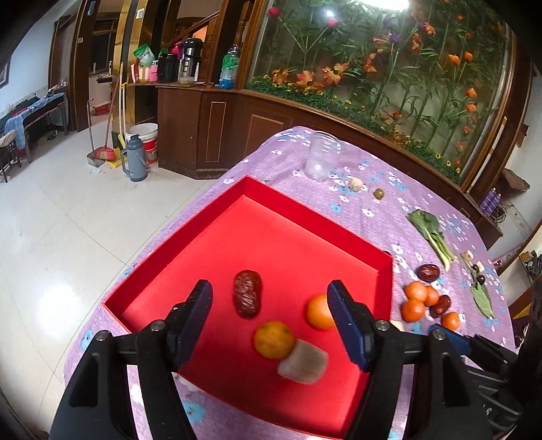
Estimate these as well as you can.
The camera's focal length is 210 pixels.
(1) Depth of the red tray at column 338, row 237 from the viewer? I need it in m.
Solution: 0.267 metres
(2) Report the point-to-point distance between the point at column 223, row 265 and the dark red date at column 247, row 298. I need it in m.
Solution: 0.053 metres
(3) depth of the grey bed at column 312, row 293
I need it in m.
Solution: I don't see any grey bed in this image.
